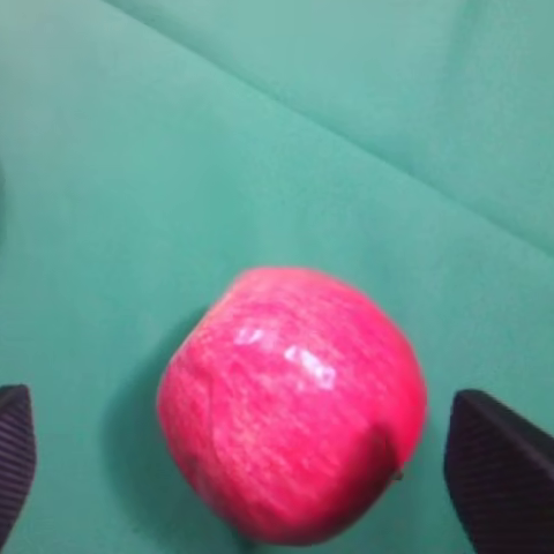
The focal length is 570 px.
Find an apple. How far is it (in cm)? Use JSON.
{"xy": [294, 402], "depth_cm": 14.3}
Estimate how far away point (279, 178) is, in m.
0.226
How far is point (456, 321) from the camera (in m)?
0.218
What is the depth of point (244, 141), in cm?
22.9
